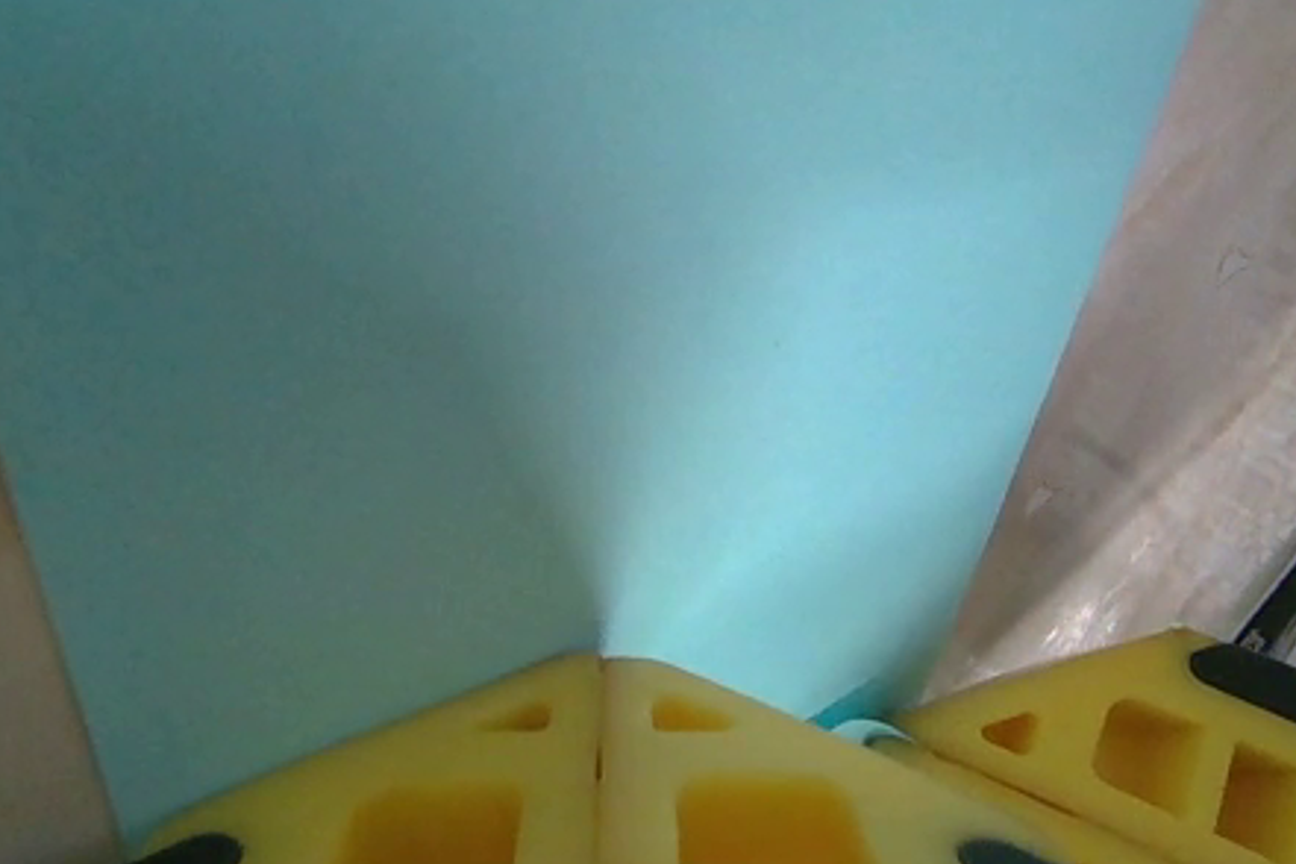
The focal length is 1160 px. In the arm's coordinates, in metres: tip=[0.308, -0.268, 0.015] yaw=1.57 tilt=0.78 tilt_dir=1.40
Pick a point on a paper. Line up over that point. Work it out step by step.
Paper: at (548, 254)
Where the gripper would land: (580, 702)
Gap right in the image ≈ -0.006 m
Gap up in the image ≈ 0.046 m
Image right, in the arm's axes = (cos(yaw), sin(yaw)) = (cos(1.57), sin(1.57)) = (0.001, 1.000)
Image up, in the arm's axes = (-sin(yaw), cos(yaw)) = (-1.000, 0.001)
Move = gap right · image right + gap up · image up = -0.006 · (0.001, 1.000) + 0.046 · (-1.000, 0.001) = (-0.046, -0.006) m
New position = tip + move = (0.308, -0.268) + (-0.046, -0.006) = (0.262, -0.274) m
Length of the move = √((-0.046)² + (-0.006)²) = 0.046 m
Lined up before moving (within 0.02 m)? 0.046 ≥ 0.02, so no
